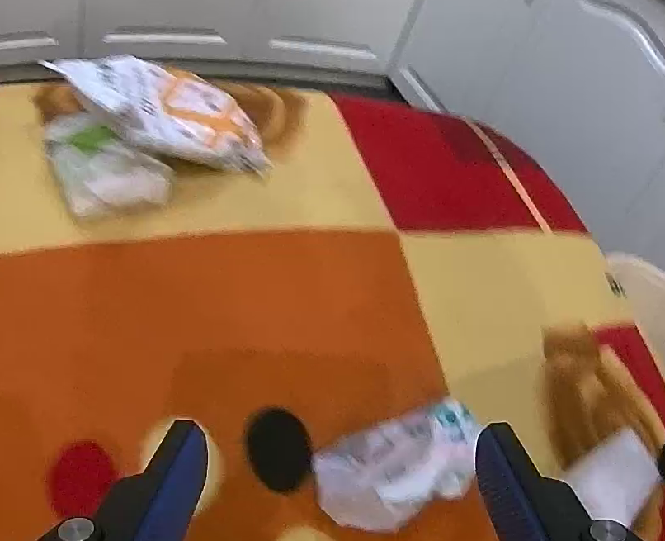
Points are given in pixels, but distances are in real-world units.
range the spot at pixel (280, 11) to the spot at pixel (349, 224): 118.8 centimeters
estimated depth of the spot at pixel (49, 85): 30.6 centimeters
depth of the spot at pixel (99, 164): 23.0 centimeters
Euclidean distance the spot at pixel (590, 395) to the spot at pixel (642, 139): 71.7 centimeters
estimated depth of the spot at pixel (380, 87): 152.5 centimeters
lens-to-spot at pixel (280, 11) distance: 125.1 centimeters
the spot at pixel (642, 139) distance from viewpoint: 76.4 centimeters
measured distance the spot at pixel (49, 85) to the spot at pixel (380, 87): 134.3 centimeters
